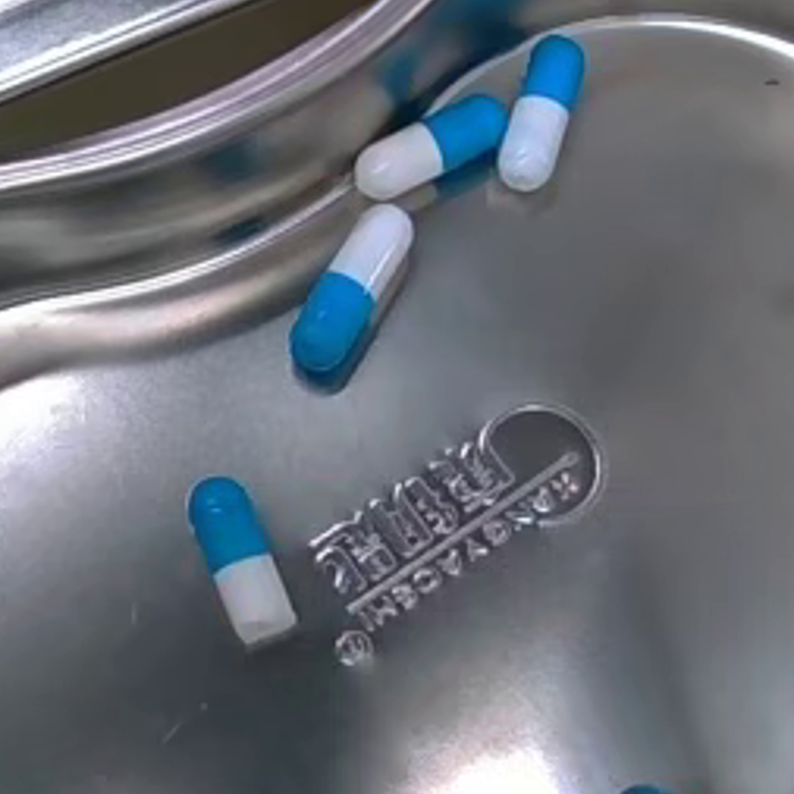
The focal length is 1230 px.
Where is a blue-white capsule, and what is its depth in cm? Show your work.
Position in the image: (553, 76)
Opposite edges: (516, 190), (567, 38)
Apparent size = sqrt((567 - 516)**2 + (190 - 38)**2) = 160 px
Physical size ~ 2.1 cm
Distance = focal length * physical size / apparent size = 1230 * 2.1 / 160 = 16.1 cm
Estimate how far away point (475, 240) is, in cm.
15.5
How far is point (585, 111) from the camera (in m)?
0.160
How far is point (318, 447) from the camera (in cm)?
14.7
